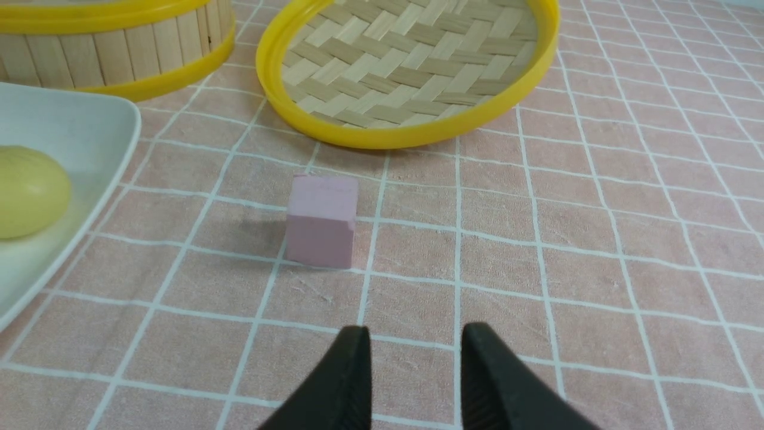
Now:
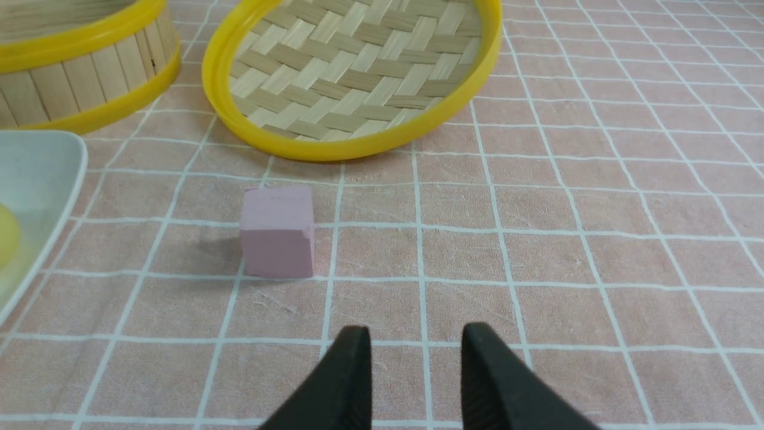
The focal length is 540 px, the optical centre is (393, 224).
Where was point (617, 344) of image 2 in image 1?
[649, 372]
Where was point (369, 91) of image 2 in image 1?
[418, 87]
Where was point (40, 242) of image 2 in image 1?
[89, 204]
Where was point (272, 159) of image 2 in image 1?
[317, 147]
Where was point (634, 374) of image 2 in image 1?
[664, 404]
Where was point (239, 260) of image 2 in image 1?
[280, 243]
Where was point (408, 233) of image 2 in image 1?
[447, 236]
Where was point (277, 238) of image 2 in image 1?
[322, 227]
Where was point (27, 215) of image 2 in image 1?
[77, 176]
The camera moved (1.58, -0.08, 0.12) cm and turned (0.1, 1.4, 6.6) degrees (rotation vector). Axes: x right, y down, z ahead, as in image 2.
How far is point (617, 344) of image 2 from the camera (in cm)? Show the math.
Match in image 1: (649, 372)
Lens distortion: small
Corrected for the turn = (649, 372) rotated by (-0.1, -1.4, -6.6) degrees = (648, 342)
Disparity in x = 648 - 617 = 31 px
Pixels from centre = 648 - 393 = 255 px
Depth = (focal length × move right - pixels from centre × move ahead) / disparity = (540 × 1.58 - 255 × 0.12) / 31 = (853.2 - 30.6) / 31 = 822.6 / 31 = 26.5 cm
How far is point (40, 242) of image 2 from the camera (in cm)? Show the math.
Match in image 1: (89, 204)
Lens distortion: small
Corrected for the turn = (89, 204) rotated by (-0.1, -1.4, -6.6) degrees = (71, 241)
Disparity in x = 71 - 40 = 31 px
Pixels from centre = 71 - 393 = -322 px
Depth = (focal length × move right - pixels from centre × move ahead) / disparity = (540 × 1.58 - (-322) × 0.12) / 31 = (853.2 - (-38.64)) / 31 = 891.84 / 31 = 28.8 cm
